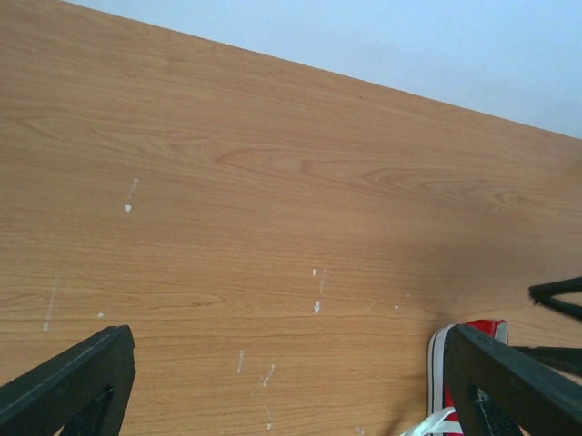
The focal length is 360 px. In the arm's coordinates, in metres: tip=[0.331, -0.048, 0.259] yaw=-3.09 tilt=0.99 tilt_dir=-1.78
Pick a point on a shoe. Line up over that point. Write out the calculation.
Shoe: at (441, 422)
Going straight down, the gripper lands at: (185, 393)
Offset right in the picture: about 0.241 m
Offset up in the picture: about -0.023 m
Picture right, in the arm's axes = (cos(yaw), sin(yaw)) = (cos(-3.09), sin(-3.09)) = (-0.999, -0.052)
Picture up, in the arm's axes = (-sin(yaw), cos(yaw)) = (0.052, -0.999)
Move = offset right * picture right + offset up * picture up = 0.241 * (-0.999, -0.052) + (-0.023) * (0.052, -0.999) = (-0.242, 0.010) m
New position = tip + move = (0.331, -0.048) + (-0.242, 0.010) = (0.089, -0.038) m
Length of the move = sqrt((-0.242)^2 + 0.010^2) = 0.242 m
Lined up to begin with (within 0.02 m)? 0.242 >= 0.02, so no
